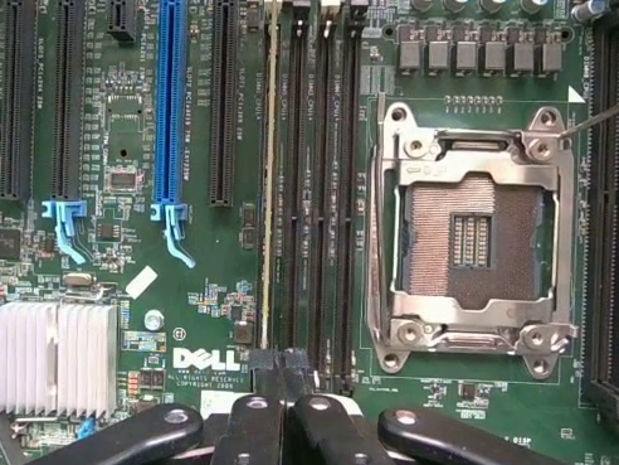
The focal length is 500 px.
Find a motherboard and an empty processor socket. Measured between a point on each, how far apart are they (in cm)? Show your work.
Motherboard: pixel (133, 122), depth ≈ 19.6 cm
Empty processor socket: pixel (471, 242), depth ≈ 18.7 cm
Offset in the image plane ≈ 13.8 cm
Depth offset = 19.6 - 18.7 = 0.9 cm
Distance = sqrt(offset in the image plane^2 + depth offset^2) = sqrt(13.8^2 + 0.9^2) = 13.8 cm
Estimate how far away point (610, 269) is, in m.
0.18
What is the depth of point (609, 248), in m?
0.18
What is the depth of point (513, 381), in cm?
18.8
